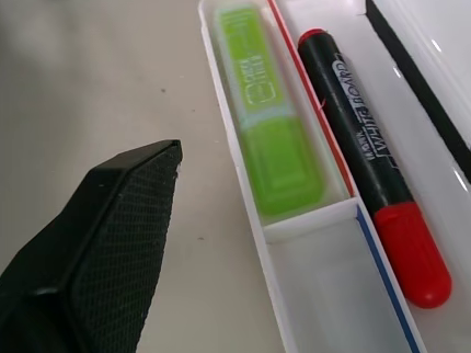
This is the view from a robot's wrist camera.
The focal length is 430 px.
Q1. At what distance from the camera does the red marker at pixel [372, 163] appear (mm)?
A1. It's about 167 mm away.

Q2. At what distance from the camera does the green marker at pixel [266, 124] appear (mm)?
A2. It's about 182 mm away.

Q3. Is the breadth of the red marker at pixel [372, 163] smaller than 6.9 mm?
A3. no

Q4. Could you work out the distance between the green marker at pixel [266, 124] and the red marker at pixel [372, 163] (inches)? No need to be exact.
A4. About 2 in, straight-line.

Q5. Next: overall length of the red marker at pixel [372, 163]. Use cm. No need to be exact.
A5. About 13 cm, I think.

